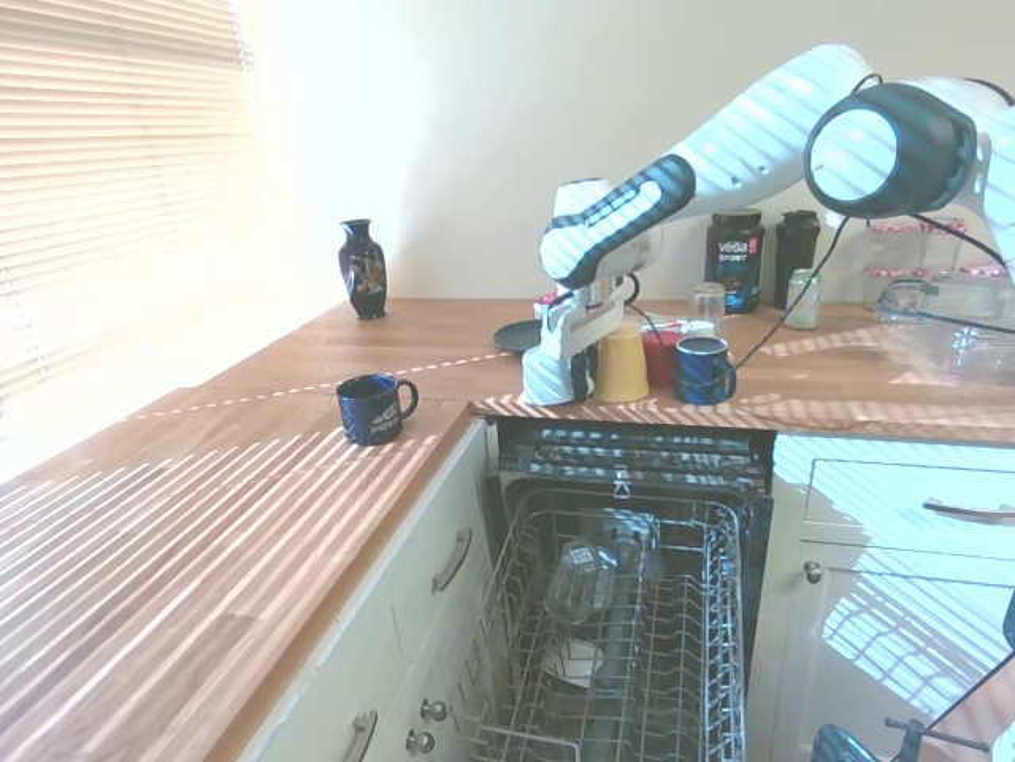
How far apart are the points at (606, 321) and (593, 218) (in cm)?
29.9
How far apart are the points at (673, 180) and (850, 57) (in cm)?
18.7
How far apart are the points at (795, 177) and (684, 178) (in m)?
0.11
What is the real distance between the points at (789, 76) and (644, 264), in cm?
32.5
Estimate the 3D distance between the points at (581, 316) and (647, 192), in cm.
30.0
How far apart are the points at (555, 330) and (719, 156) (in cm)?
35.6
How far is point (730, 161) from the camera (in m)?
0.65
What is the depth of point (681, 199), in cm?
68.1
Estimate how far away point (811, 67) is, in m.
0.57
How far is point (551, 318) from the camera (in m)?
0.93
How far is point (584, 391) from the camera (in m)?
1.05
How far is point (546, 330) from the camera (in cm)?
94.6
